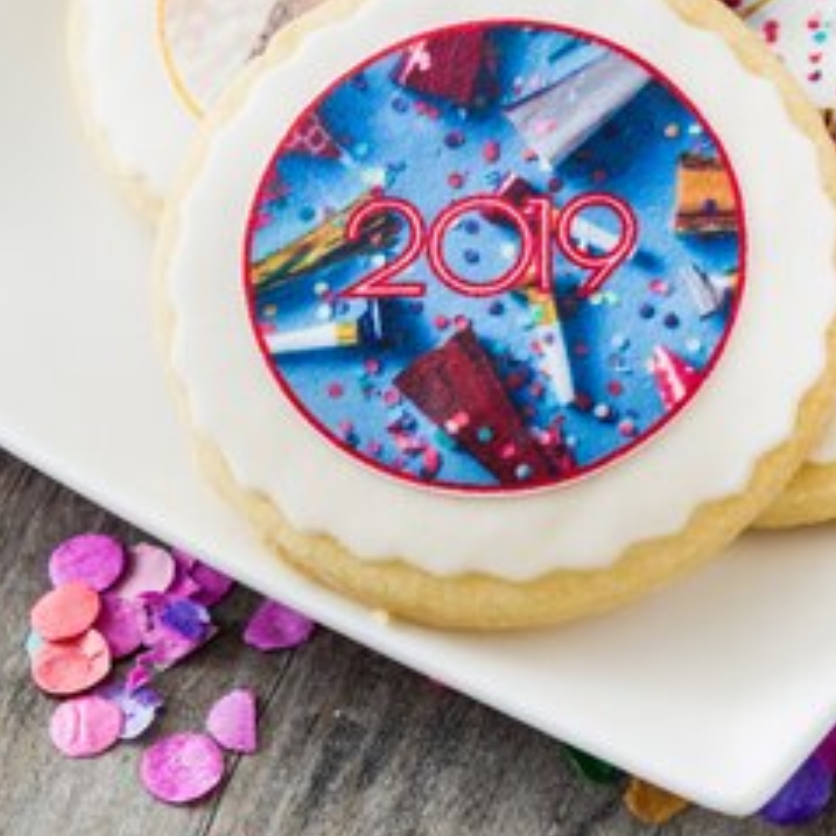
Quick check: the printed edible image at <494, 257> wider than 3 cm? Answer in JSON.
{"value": true}
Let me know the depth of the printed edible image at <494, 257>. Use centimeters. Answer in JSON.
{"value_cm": 48.5}
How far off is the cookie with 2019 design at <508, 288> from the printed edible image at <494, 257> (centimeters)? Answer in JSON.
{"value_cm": 0.4}
